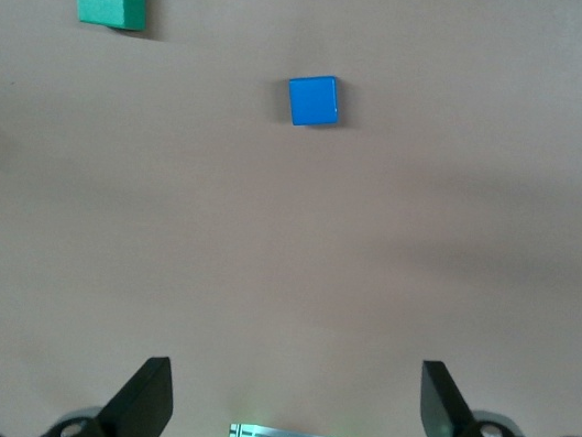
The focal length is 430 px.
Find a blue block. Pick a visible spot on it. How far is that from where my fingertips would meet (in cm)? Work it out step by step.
Where the fingertips would meet: at (301, 370), depth ≈ 16.4 cm
Blue block: at (314, 100), depth ≈ 46.3 cm
Forward = object depth − fingertip depth = 46.3 − 16.4 = 29.9 cm
Right of the fingertips ≈ -0.6 cm
Down from the fingertips ≈ -18.4 cm
Distance = √(forward² + right² + down²) = √(29.9² + (-0.6)² + (-18.4)²) = 35.1 cm
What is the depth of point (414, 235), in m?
0.563
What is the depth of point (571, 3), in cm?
46.5
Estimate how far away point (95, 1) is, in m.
0.429
